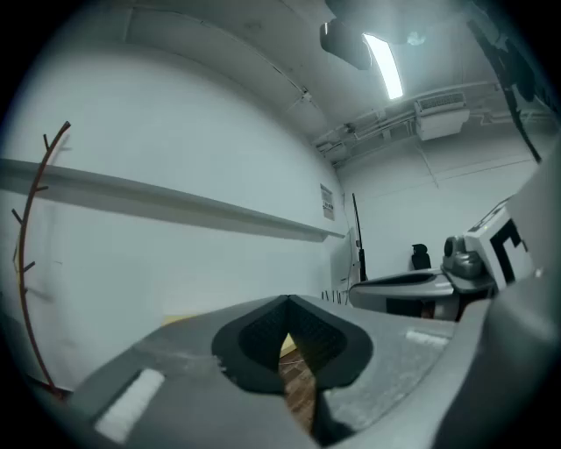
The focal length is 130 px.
From this vantage point, how far off is the point at (351, 202)?
97.0 inches
From this vantage point, how far off is the point at (213, 157)?
32.4 inches
From this vantage point, how far off is the point at (163, 278)?
23.8 inches
From this vantage point, how far off is the point at (282, 210)?
48.5 inches
From this vantage point, how far off is the point at (275, 290)?
46.3 inches
From this vantage point, how far off is the point at (274, 173)?
49.5 inches
